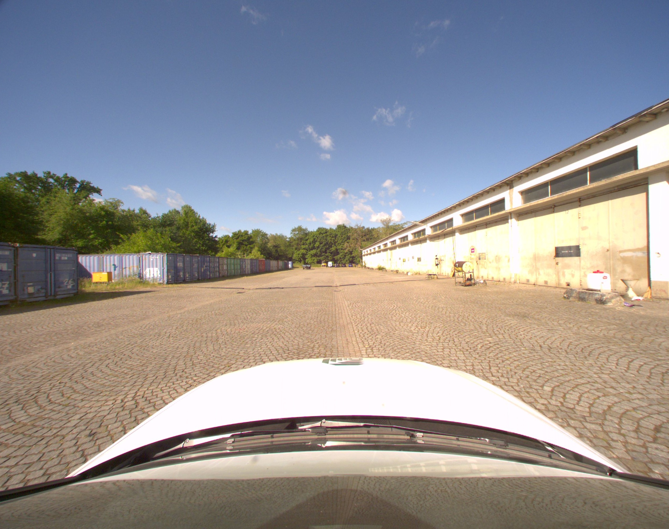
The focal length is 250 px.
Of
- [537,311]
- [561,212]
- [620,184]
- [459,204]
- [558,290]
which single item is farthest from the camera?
[459,204]

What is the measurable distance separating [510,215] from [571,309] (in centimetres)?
862

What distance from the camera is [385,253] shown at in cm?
4640

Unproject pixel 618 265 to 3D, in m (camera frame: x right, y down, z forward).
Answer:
(9.70, 0.09, 8.71)

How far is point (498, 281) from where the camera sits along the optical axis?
1427 cm

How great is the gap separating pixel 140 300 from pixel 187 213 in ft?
205

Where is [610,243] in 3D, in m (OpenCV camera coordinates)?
(9.66, -0.70, 8.93)

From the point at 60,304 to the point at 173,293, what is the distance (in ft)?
14.5

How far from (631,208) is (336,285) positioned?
1418cm

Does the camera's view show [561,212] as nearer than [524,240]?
Yes

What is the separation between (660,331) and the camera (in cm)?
449

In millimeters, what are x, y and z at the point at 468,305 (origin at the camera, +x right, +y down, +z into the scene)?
(4039, 1307, 7799)

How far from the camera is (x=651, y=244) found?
7.68 metres

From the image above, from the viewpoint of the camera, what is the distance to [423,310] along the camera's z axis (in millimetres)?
7552

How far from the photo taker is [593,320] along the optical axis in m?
5.45

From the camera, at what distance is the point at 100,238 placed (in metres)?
36.7

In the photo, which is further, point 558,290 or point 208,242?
point 208,242

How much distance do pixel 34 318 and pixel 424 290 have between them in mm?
14448

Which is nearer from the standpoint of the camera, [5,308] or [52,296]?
[5,308]

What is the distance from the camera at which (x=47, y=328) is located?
677 centimetres

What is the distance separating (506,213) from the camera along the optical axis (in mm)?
13986

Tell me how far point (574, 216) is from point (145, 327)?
15629 millimetres

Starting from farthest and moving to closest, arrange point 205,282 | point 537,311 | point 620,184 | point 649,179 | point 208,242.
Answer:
point 208,242, point 205,282, point 620,184, point 649,179, point 537,311
